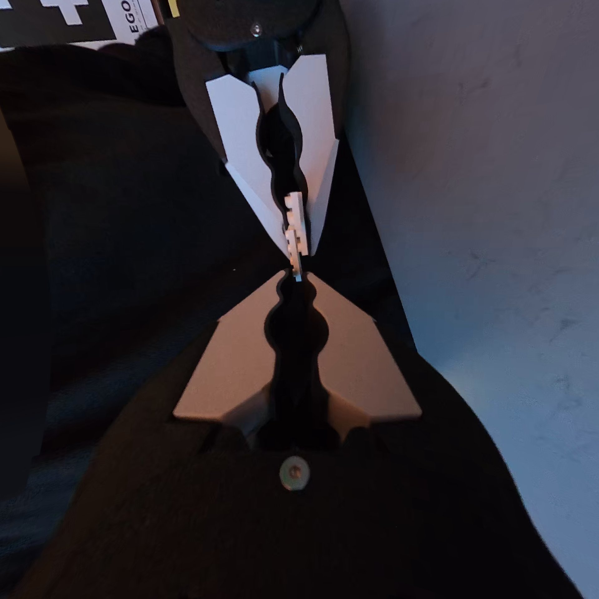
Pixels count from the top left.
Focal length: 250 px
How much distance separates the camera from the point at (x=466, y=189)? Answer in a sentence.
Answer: The point at (x=466, y=189) has a depth from the camera of 12.6 cm.
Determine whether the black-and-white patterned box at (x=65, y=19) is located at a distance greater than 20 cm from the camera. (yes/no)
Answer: yes
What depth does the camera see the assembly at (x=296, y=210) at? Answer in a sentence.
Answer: The assembly at (x=296, y=210) lies at roughly 12.5 cm from the camera.
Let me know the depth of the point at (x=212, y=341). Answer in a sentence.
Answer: The distance between the lens and the point at (x=212, y=341) is 8.6 cm.
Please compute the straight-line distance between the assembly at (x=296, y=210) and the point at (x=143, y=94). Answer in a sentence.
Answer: The segment joining the assembly at (x=296, y=210) and the point at (x=143, y=94) has a length of 28.5 cm.
